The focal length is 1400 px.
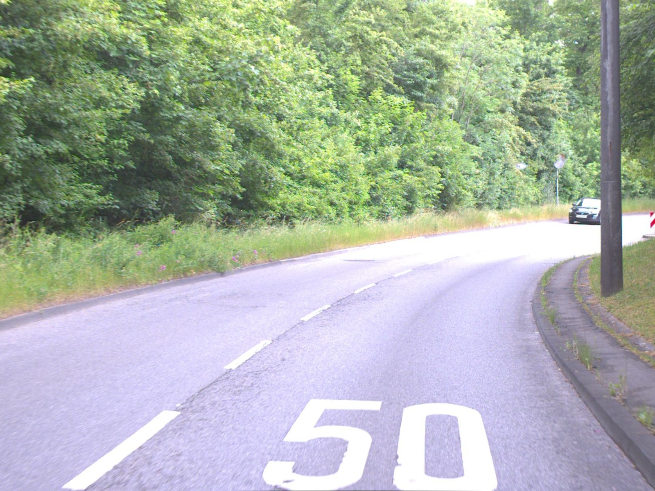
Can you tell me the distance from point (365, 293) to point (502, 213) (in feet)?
142

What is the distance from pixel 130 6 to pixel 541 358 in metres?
10.9

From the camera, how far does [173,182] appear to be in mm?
35156

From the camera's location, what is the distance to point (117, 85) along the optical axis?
25416 millimetres

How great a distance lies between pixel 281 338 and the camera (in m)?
17.6

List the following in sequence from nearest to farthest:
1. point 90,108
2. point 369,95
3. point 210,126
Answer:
point 90,108 → point 210,126 → point 369,95

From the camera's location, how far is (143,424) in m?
10.5

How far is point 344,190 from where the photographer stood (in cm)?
4656

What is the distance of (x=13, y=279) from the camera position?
20.0 metres

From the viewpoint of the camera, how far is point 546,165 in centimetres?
7713

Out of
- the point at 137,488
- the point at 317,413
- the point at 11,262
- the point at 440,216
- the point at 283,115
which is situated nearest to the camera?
the point at 137,488

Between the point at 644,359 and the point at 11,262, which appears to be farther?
the point at 11,262

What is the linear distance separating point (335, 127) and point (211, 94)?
19.1 metres

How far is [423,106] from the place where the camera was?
56836mm

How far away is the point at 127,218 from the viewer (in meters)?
30.7

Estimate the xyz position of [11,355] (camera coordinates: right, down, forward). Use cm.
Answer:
(-334, 115, 1492)

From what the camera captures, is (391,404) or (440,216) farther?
(440,216)

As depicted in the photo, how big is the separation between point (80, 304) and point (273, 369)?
21.4 feet

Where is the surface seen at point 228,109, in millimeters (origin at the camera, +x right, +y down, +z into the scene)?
(-2354, -3211, 33397)

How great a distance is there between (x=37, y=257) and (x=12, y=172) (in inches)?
85.4

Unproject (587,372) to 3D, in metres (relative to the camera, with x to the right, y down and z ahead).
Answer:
(2.51, 1.22, 13.52)

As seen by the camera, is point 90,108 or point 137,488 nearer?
point 137,488

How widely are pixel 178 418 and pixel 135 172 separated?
17.6 metres
